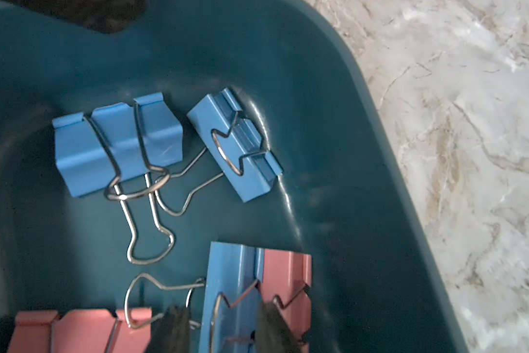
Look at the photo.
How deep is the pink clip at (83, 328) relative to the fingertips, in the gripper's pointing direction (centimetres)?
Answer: 1.7 cm
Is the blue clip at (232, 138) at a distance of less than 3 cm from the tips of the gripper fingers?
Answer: No
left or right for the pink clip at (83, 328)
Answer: Left
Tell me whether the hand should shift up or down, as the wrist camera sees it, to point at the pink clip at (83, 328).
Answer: Down
